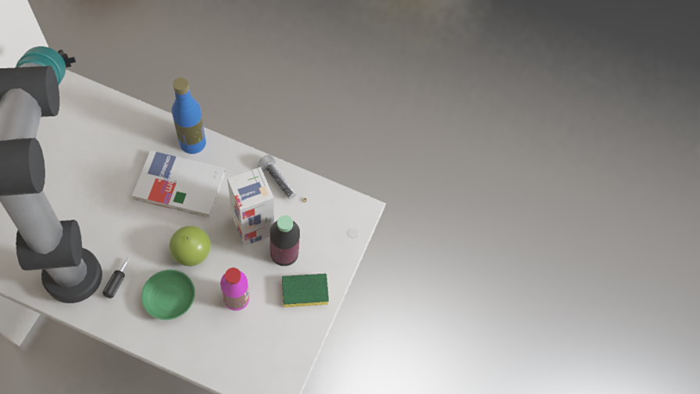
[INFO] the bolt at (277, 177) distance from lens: 1.6 m
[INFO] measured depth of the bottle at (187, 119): 1.5 m
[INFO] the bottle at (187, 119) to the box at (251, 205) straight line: 0.3 m
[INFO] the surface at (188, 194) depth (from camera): 1.6 m
